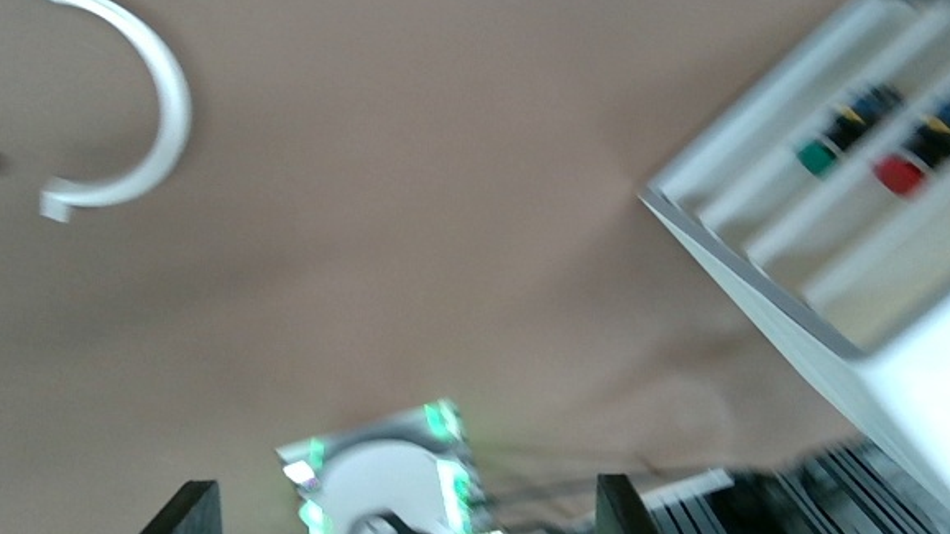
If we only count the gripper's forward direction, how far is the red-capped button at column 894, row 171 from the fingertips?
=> The remaining forward travel before the fingers are even with the red-capped button at column 894, row 171 is 29.1 centimeters.
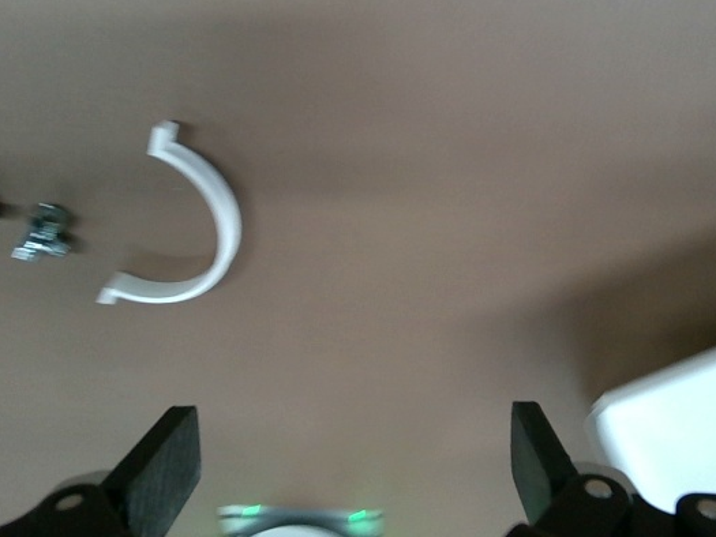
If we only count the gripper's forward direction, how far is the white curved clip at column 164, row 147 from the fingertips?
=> The remaining forward travel before the fingers are even with the white curved clip at column 164, row 147 is 28.2 centimeters.
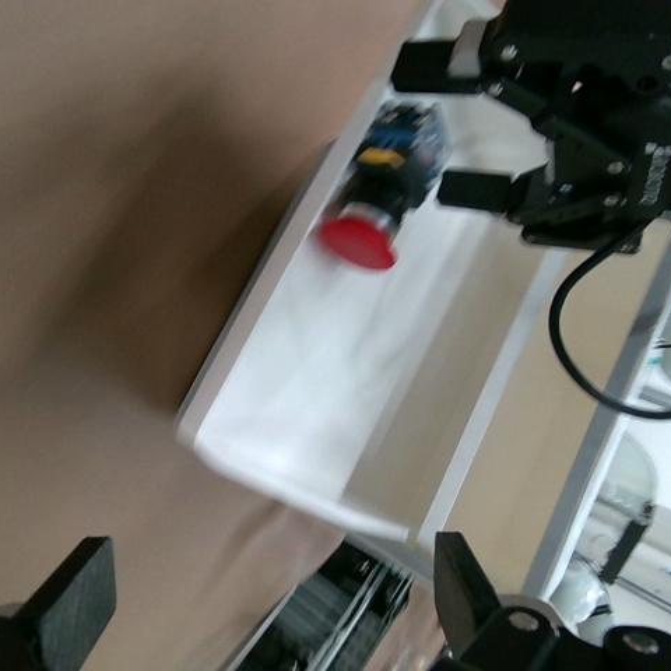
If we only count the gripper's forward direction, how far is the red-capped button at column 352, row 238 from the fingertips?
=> The remaining forward travel before the fingers are even with the red-capped button at column 352, row 238 is 10.3 centimeters.
